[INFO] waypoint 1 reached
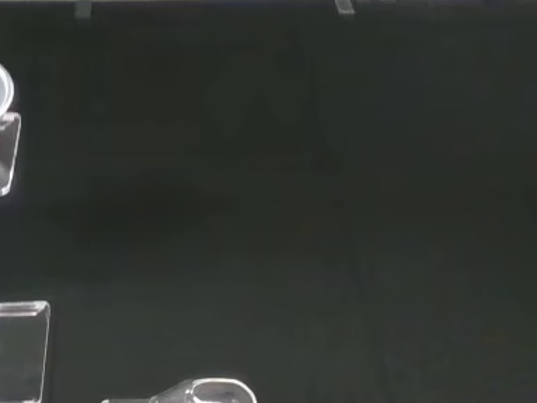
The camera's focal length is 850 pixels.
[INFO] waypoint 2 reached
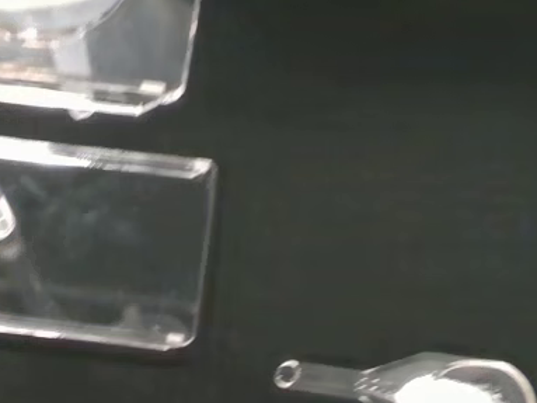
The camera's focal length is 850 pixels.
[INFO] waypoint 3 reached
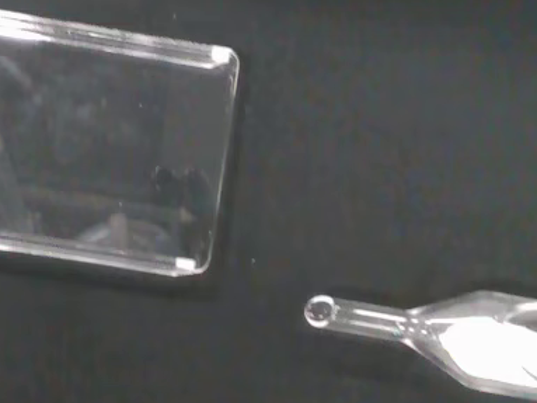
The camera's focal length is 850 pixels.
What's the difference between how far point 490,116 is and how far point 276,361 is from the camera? Around 49 mm, I think.
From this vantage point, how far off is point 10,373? 301 mm, roughly.
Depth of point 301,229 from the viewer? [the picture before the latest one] 415 mm, roughly.
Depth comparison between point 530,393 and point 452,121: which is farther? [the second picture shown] It would be point 452,121.
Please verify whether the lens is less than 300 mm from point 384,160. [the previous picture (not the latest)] No
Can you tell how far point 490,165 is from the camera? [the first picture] Roughly 826 mm.
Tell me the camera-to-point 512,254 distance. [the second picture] 416 mm or so.
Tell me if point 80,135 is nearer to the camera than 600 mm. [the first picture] No
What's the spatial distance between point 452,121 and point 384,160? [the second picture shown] They're about 43 mm apart.
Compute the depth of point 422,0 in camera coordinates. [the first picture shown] I'd say 1076 mm.
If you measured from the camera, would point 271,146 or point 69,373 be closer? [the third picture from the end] Point 69,373 is nearer the lens.
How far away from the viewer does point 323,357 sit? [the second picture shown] It's about 386 mm away.
